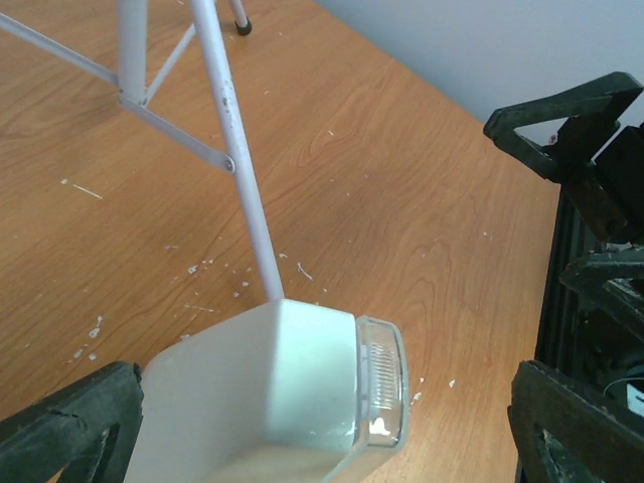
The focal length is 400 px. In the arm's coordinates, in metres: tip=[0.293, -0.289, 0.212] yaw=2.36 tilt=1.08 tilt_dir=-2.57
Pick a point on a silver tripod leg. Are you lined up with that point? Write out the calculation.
Silver tripod leg: pixel (252, 196)
Where the gripper would land if it went straight down: (313, 394)
Offset right in the image ≈ -0.009 m
Offset up in the image ≈ 0.137 m
Image right, in the arm's axes = (cos(yaw), sin(yaw)) = (cos(2.36), sin(2.36)) = (-0.710, 0.704)
Image up, in the arm's axes = (-sin(yaw), cos(yaw)) = (-0.704, -0.710)
Move = offset right * image right + offset up * image up = -0.009 * (-0.710, 0.704) + 0.137 * (-0.704, -0.710) = (-0.090, -0.104) m
Target = tip + move = (0.293, -0.289) + (-0.090, -0.104) = (0.203, -0.393) m
Distance to move = sqrt((-0.090)^2 + (-0.104)^2) = 0.138 m
Lined up (within 0.02 m)? 0.138 >= 0.02, so no
